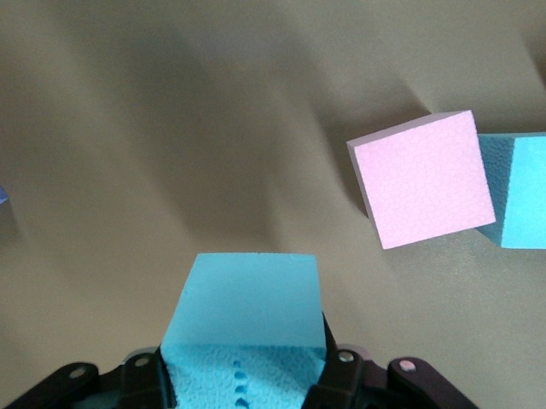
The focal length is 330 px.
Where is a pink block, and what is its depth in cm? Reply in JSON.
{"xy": [420, 170], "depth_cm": 17.0}
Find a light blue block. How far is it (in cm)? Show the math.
Location: (514, 157)
Edges: (511, 134), (511, 247)
Span in the image = 247 − 134 = 113 px
Actual span ≈ 6.0 cm
Distance = focal length × actual span ÷ span in the image = 330 × 6.0 ÷ 113 = 17.5 cm
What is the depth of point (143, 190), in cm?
26.6
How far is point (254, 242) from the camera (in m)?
0.261
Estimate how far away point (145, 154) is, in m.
0.258
